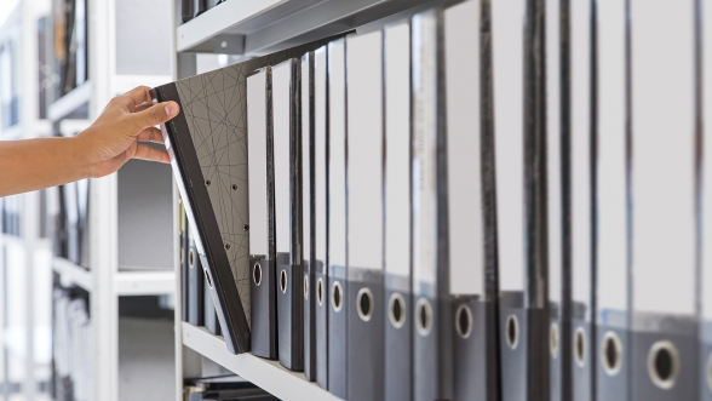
In the real world, the longest dimension of the binder finger hole at 664,365 is about 0.03m.
Measured point to point, the binder finger hole at 664,365 and the lever arch file at 321,211 are 0.35m apart.
At its longest, the lever arch file at 321,211 measures roughly 0.30m.
